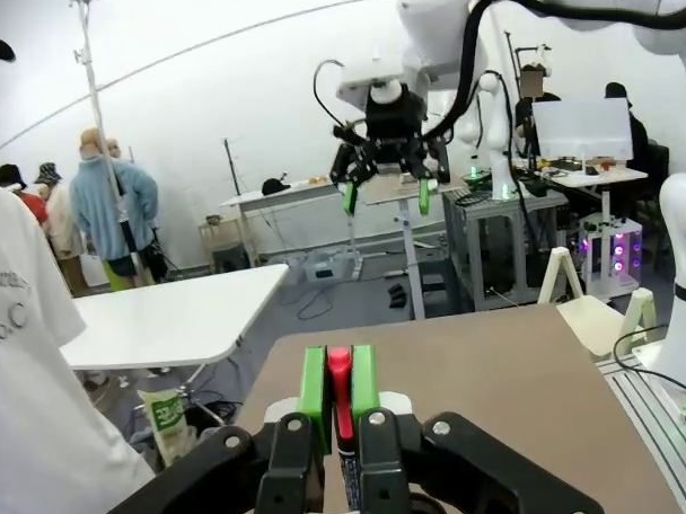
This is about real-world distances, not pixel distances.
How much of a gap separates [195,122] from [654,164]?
14.497 ft

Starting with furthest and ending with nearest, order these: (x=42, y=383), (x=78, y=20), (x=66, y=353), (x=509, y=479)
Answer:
1. (x=78, y=20)
2. (x=66, y=353)
3. (x=42, y=383)
4. (x=509, y=479)

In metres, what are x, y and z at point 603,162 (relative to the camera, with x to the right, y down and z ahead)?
(1.720, -0.630, 2.286)

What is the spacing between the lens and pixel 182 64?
12.988 ft

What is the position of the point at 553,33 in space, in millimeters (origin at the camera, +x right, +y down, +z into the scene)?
(2161, -2311, 3383)

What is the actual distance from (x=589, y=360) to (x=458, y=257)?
7.570 ft

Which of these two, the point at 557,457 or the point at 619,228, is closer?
the point at 557,457

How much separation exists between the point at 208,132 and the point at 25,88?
291.8cm

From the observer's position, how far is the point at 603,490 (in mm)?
350

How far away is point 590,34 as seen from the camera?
10.893 ft

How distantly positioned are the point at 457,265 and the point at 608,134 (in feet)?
4.55

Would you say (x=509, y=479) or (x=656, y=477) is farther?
(x=656, y=477)

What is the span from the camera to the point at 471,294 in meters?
2.61

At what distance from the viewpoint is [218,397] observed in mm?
2270

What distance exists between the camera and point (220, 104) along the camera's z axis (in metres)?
4.09

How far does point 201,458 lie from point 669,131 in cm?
400.6

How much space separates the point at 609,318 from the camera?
100.8 centimetres

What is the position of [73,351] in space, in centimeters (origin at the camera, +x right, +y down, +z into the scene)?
(-81.7, 28.3, 103.4)

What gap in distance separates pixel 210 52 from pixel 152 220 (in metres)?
2.39

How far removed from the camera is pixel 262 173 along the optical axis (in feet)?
14.11

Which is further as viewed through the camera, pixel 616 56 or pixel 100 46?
pixel 100 46

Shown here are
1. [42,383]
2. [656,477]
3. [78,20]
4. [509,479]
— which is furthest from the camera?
[78,20]

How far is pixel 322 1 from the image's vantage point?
12.014 ft
